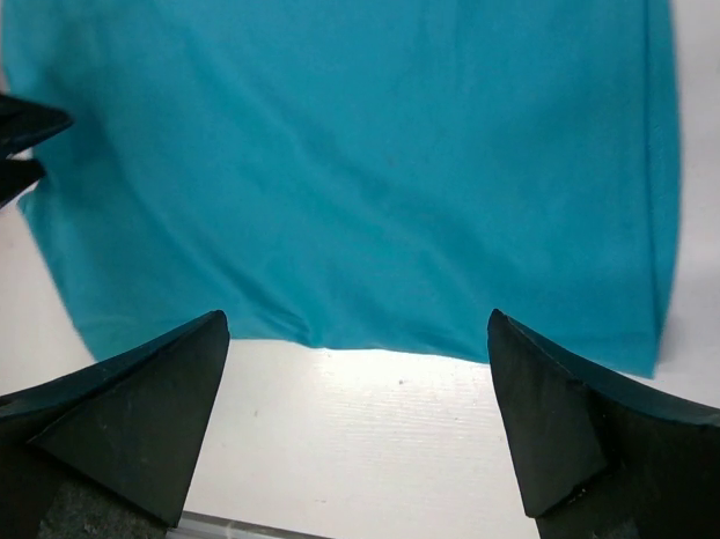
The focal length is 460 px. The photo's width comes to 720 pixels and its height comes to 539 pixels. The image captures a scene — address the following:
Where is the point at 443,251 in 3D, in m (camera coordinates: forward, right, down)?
(0.290, 0.054, -0.011)

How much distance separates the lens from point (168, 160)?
1.287ft

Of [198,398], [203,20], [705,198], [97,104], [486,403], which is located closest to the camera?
[198,398]

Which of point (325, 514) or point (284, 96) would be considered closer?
point (284, 96)

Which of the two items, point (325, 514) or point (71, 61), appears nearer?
point (325, 514)

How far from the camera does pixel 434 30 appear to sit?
0.28 metres

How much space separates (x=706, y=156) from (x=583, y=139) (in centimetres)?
5.9

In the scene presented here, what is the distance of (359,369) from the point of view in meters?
0.34

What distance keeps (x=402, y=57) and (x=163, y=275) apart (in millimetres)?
281

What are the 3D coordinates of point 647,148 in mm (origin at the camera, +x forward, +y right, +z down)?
(234, 152, -64)

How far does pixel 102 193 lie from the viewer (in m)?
0.44

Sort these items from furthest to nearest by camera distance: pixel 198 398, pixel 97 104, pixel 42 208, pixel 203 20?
pixel 42 208 → pixel 97 104 → pixel 203 20 → pixel 198 398

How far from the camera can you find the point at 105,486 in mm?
84

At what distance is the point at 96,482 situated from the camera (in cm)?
8.1

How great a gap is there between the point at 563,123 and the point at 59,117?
405mm

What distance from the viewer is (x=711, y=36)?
21.5 cm

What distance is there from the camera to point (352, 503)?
0.36 metres

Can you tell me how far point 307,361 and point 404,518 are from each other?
0.14 metres

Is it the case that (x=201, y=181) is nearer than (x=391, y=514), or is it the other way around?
(x=391, y=514)

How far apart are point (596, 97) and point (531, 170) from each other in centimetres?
5.0

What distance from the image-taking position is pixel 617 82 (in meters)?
0.23

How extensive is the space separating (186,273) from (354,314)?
0.549 feet

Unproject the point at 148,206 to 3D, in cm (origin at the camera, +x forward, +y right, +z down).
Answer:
(41.2, -19.0, -5.7)
